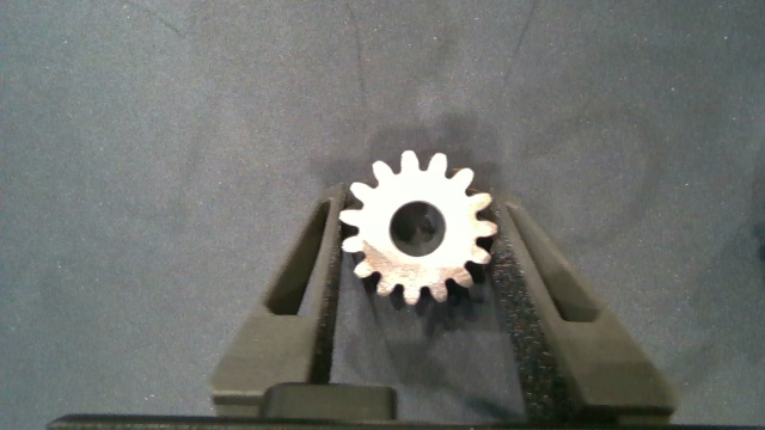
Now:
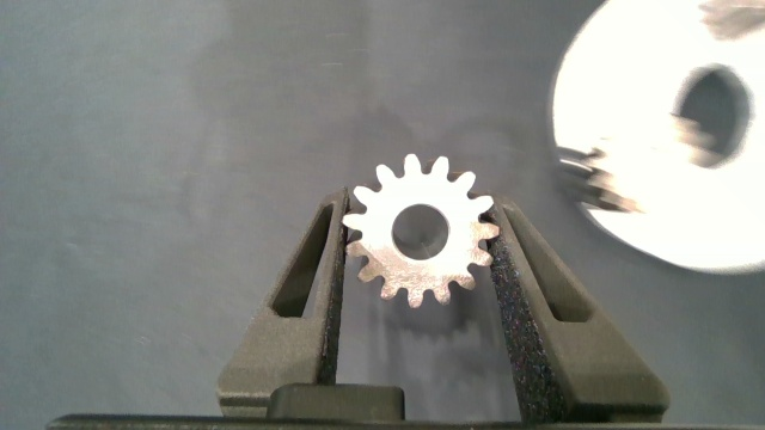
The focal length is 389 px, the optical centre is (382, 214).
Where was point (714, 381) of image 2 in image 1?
out of view
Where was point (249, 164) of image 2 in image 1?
[307, 179]
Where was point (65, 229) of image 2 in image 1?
[55, 246]
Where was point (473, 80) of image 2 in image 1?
[652, 81]
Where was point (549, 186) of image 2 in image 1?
[741, 248]
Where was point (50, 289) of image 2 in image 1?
[36, 322]
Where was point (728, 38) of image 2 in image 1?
out of view
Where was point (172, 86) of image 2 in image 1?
[206, 57]
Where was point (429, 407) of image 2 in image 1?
out of view
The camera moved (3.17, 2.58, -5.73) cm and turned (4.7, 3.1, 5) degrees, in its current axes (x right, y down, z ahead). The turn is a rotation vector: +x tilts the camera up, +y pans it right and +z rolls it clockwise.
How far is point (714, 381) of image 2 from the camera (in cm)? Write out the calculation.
Match in image 1: out of view, so can't triangulate
Depth by eye ~ 19.7 cm
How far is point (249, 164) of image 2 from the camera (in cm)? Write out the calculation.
Match in image 1: (307, 179)
Lens distortion: small
Corrected for the turn = (307, 179) rotated by (-4.7, -3.1, -5) degrees = (284, 218)
Disparity in y = 218 - 164 = 54 px
Pixels from centre = 218 - 214 = 4 px
Depth = (focal length * move down - pixels from centre * move ahead) / disparity = (389 * 2.58 - 4 * (-5.73)) / 54 = (1003.62 - (-22.92)) / 54 = 1026.54 / 54 = 19.0 cm
